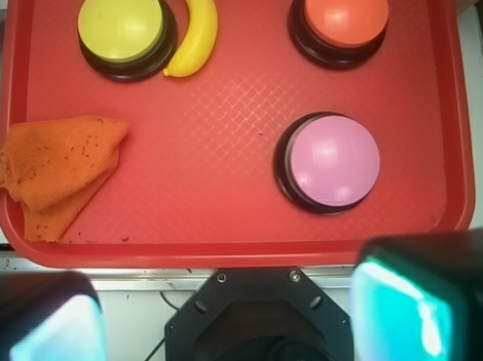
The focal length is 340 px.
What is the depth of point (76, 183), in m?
0.25
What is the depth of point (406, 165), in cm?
29.6
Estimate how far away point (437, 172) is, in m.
0.30
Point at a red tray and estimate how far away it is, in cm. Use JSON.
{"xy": [224, 206], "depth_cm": 28.8}
